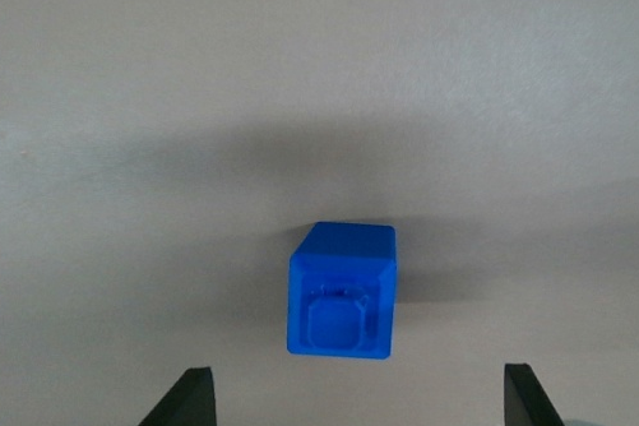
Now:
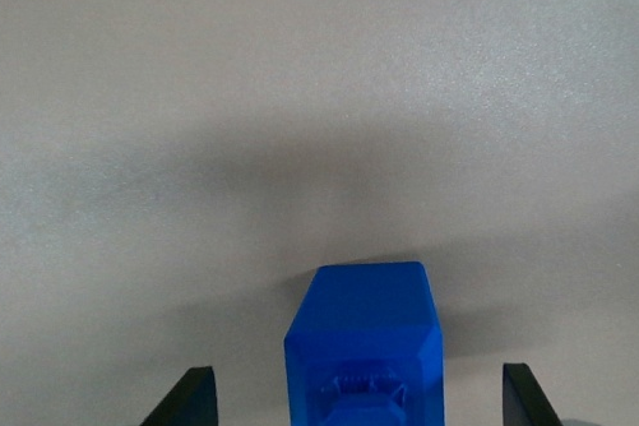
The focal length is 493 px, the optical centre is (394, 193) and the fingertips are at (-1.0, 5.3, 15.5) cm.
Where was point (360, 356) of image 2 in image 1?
[339, 274]
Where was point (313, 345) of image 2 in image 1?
[308, 263]
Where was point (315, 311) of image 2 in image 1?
[310, 246]
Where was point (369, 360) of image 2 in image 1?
[345, 277]
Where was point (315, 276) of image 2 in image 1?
[313, 227]
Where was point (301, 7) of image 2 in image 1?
[323, 27]
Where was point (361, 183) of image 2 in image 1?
[353, 163]
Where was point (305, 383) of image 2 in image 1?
[301, 286]
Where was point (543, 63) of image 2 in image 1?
[500, 88]
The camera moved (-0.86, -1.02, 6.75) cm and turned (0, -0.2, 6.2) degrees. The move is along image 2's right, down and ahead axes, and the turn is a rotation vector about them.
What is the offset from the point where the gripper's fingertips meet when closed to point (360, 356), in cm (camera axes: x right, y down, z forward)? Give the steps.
Same point in image 1: (339, 274)
Lens distortion: small
With the camera's turn undone = (339, 274) rotated by (0, 0.2, -6.2) degrees = (350, 279)
Shift in y = 279 - 356 = -77 px
Pixels from centre = 279 - 193 = 86 px
Depth = (focal length * move down - pixels from centre * move ahead) / shift = (493 * (-1.02) - 86 * 6.75) / (-77) = (-502.86 - 580.5) / (-77) = -1083.36 / (-77) = 14.1 cm
Right of the camera = (x - centre x) * depth / focal length = (360 - 394) * 14.1 / 493 = -1.0 cm
Down from the camera = (y - centre y) * depth / focal length = (356 - 193) * 14.1 / 493 = 4.7 cm
Offset = (right, down, depth) - fingertips = (-1.0, 4.7, 14.1) - (-1.0, 5.3, 15.5) = (0.0, -0.6, -1.4) cm
Between the fingers? yes
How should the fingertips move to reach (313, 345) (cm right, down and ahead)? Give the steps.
Same point in image 1: (308, 263)
Lens distortion: small
With the camera's turn undone = (308, 263) rotated by (0, 0.2, -6.2) degrees = (318, 272)
Shift in y = 272 - 345 = -73 px
Pixels from centre = 272 - 193 = 79 px
Depth = (focal length * move down - pixels from centre * move ahead) / shift = (493 * (-1.02) - 79 * 6.75) / (-73) = (-502.86 - 533.25) / (-73) = -1036.11 / (-73) = 14.2 cm
Right of the camera = (x - centre x) * depth / focal length = (313 - 394) * 14.2 / 493 = -2.3 cm
Down from the camera = (y - centre y) * depth / focal length = (345 - 193) * 14.2 / 493 = 4.4 cm
Offset = (right, down, depth) - fingertips = (-2.3, 4.4, 14.2) - (-1.0, 5.3, 15.5) = (-1.3, -0.9, -1.3) cm
Between the fingers? maybe
